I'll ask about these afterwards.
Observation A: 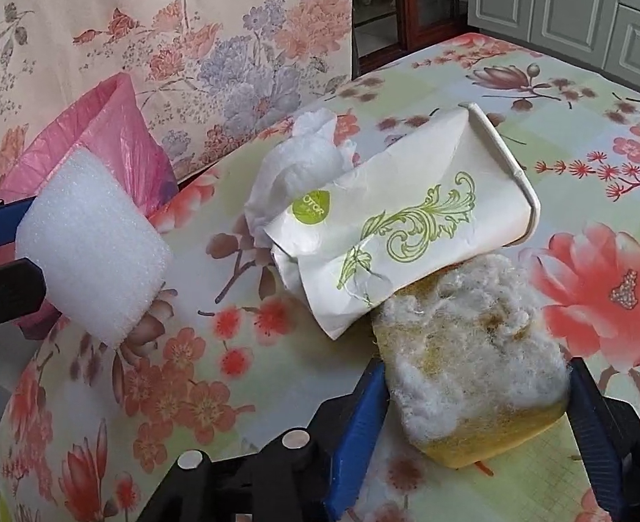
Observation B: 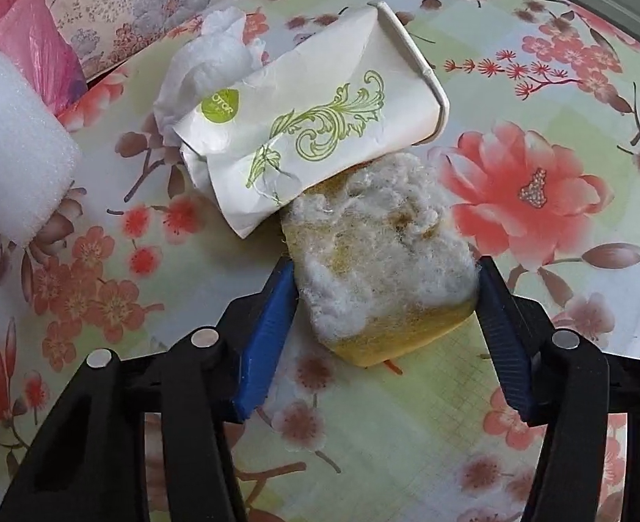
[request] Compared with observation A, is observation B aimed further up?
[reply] no
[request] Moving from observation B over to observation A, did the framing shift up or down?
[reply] up
